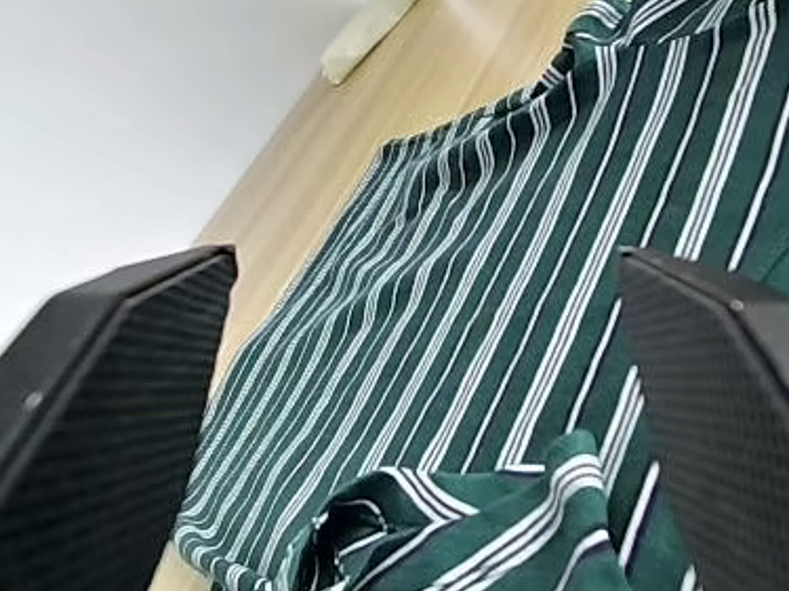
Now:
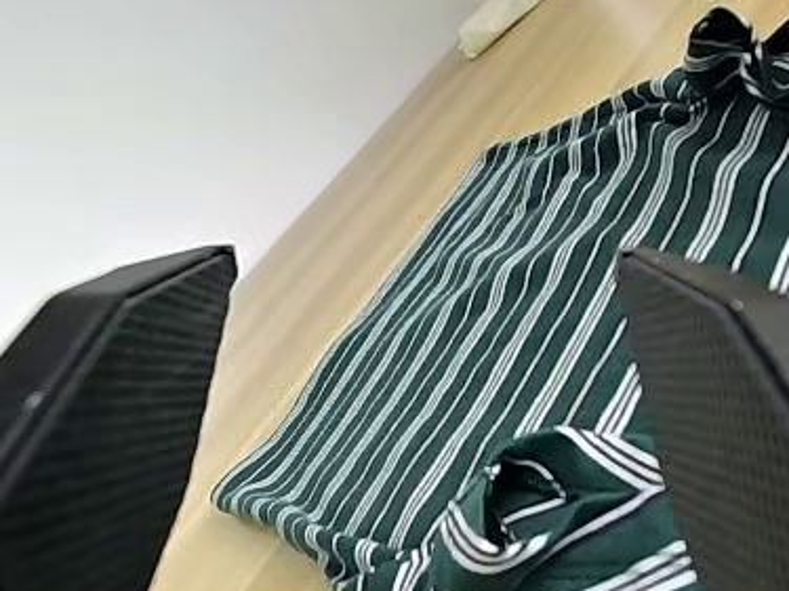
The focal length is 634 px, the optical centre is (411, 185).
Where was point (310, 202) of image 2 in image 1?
[186, 244]
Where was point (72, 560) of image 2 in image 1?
on the gripper
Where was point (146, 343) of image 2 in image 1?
on the gripper
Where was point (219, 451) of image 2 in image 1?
hidden
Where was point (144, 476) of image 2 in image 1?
on the gripper
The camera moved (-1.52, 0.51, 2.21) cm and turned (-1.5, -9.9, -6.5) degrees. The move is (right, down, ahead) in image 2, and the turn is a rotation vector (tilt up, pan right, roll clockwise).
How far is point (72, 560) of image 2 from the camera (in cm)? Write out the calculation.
Same point in image 1: it moves with the camera, so can't triangulate
Estimated depth ≈ 6.0 cm
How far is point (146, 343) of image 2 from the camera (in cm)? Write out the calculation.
Same point in image 1: it moves with the camera, so can't triangulate
Estimated depth ≈ 7.3 cm
